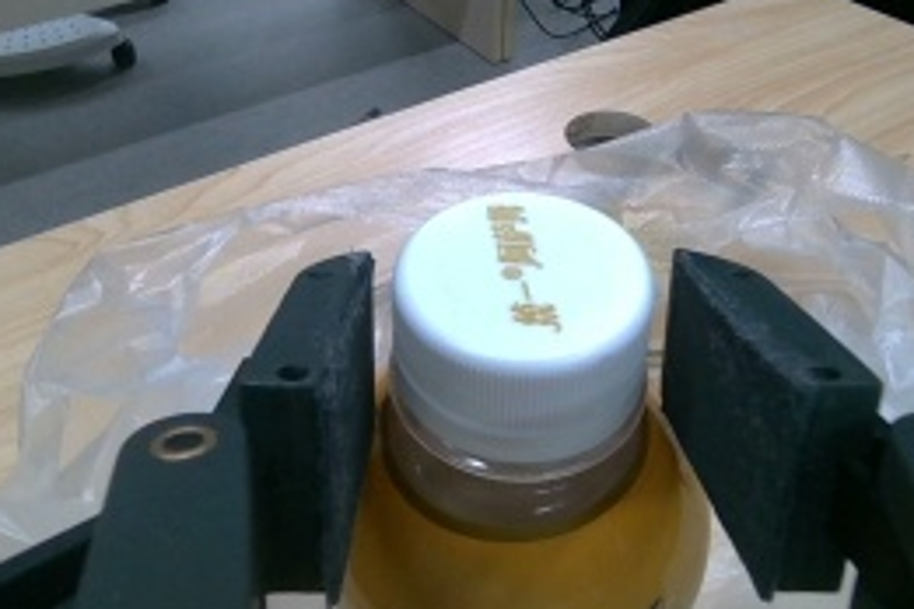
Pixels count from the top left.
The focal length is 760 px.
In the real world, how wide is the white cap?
Roughly 2 centimeters.
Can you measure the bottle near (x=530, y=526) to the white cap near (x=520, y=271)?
Roughly 3 centimeters.
